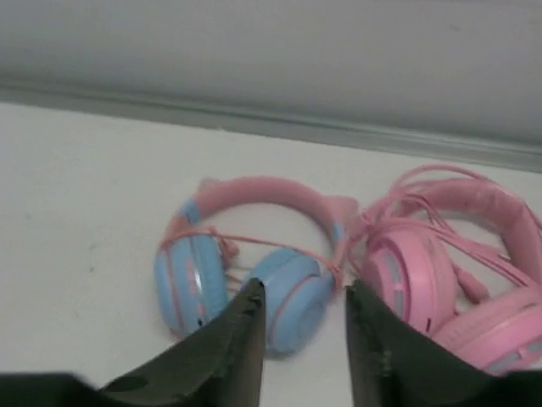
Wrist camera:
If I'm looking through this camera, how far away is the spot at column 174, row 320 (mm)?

About 401 mm.

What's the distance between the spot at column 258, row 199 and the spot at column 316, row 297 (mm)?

About 162 mm.

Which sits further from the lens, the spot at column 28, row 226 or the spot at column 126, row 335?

The spot at column 28, row 226.

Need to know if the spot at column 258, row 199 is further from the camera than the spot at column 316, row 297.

Yes.

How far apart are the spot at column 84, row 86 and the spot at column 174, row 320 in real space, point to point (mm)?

About 433 mm.

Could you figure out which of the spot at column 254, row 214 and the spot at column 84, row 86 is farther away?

The spot at column 84, row 86.

